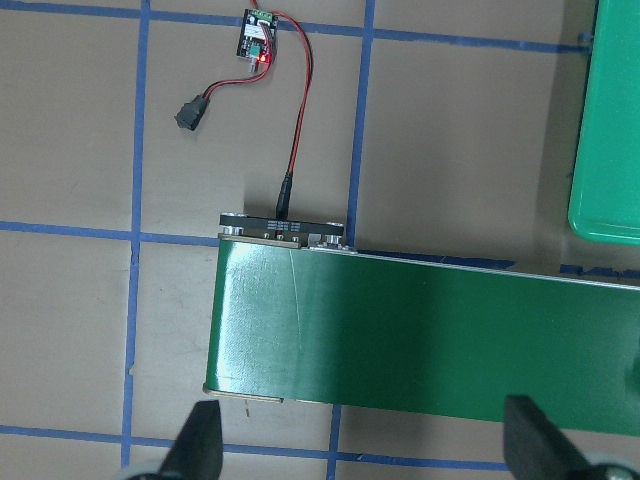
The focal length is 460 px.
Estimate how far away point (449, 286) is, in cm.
44.9
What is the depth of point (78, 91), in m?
0.504
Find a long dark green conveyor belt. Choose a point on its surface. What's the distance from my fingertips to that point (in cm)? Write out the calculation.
Where the fingertips would meet: at (358, 408), depth ≈ 16.0 cm
Long dark green conveyor belt: at (363, 330), depth ≈ 45.2 cm
Forward = object depth - fingertip depth = 45.2 - 16.0 = 29.2 cm
Right of the fingertips ≈ 2.7 cm
Down from the fingertips ≈ 2.9 cm
Straight-line distance = √(forward² + right² + down²) = √(29.2² + 2.7² + 2.9²) = 29.5 cm
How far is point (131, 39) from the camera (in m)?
0.499
